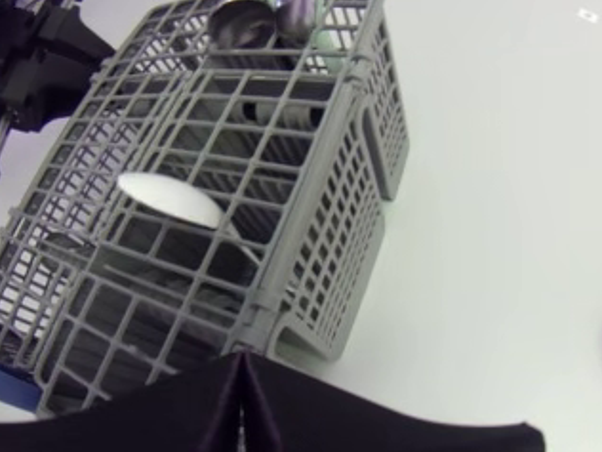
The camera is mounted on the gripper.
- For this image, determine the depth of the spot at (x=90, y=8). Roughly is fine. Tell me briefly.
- It's 58 cm away.
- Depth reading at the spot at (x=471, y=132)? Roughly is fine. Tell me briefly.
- Estimated at 27 cm.
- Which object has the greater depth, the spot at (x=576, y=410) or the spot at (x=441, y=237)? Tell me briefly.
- The spot at (x=441, y=237), by depth.
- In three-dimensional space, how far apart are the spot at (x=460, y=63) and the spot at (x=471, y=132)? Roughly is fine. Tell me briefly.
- About 7 cm.
